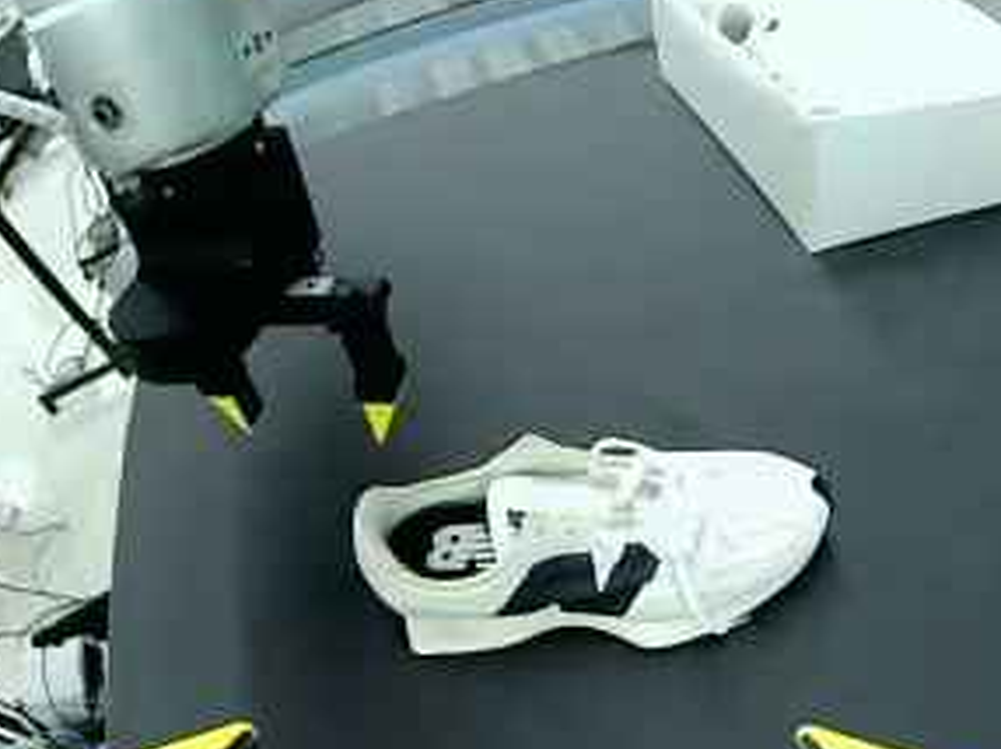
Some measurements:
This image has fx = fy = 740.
**Is the pixel column number of the white box near column 862, row 85 lower than that of the image's centre column?**
no

**Which side of the image, right or left, is farther from the white box near column 862, row 85?**
left

